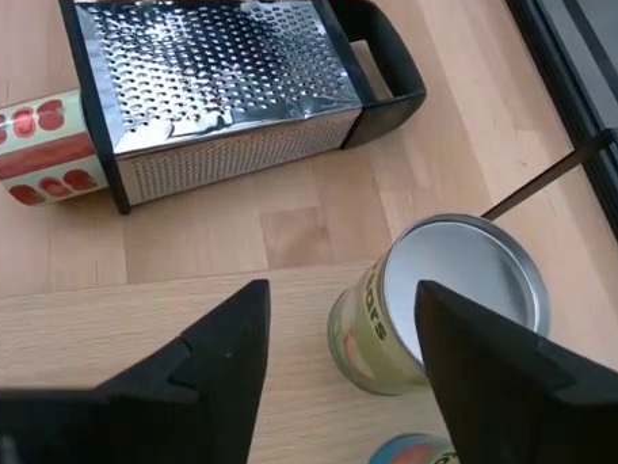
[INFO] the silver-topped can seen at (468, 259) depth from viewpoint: 0.17 metres
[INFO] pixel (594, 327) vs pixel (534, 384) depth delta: 0.27 metres
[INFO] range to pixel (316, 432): 0.23 metres
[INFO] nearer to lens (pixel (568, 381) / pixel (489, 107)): pixel (568, 381)
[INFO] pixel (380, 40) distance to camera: 0.36 metres
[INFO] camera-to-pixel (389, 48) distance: 0.35 metres
